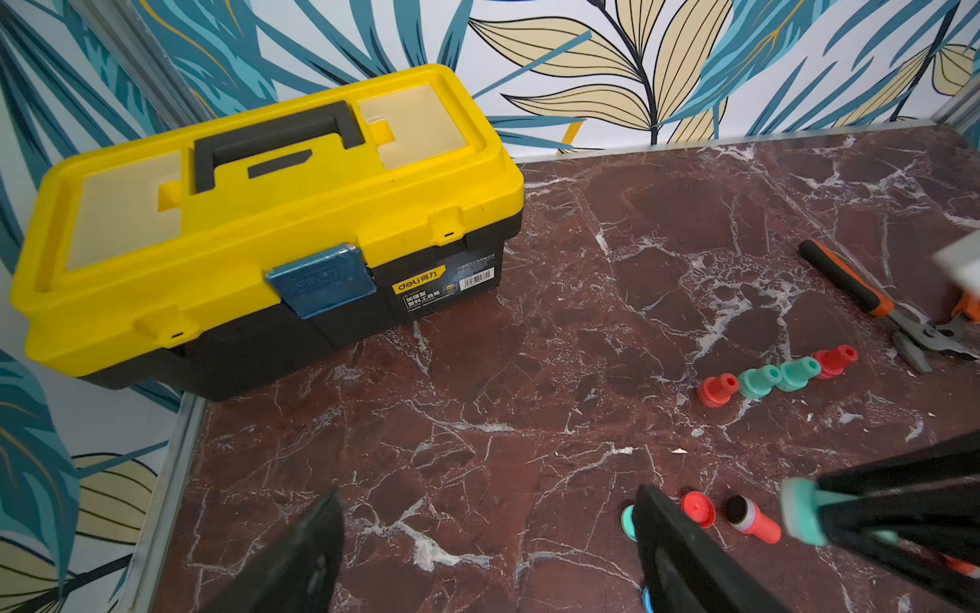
Split the photo with one vertical cut so the black handle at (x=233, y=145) and the red cap at (x=695, y=503) land in different parts: is the red cap at (x=695, y=503) in the right or left part? right
Suppose the red cap at (x=695, y=503) slid a tiny bit left within the picture. Would its on-screen distance from the black handle grow? no
